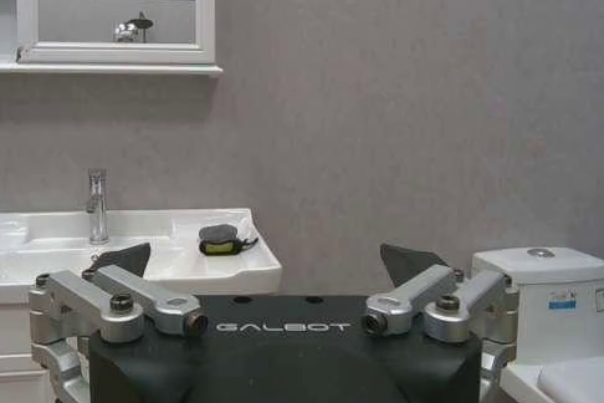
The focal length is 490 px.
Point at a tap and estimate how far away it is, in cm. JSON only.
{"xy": [95, 207], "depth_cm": 119.2}
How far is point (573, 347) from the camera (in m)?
1.23
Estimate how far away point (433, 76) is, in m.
1.33
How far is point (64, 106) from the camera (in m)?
1.24
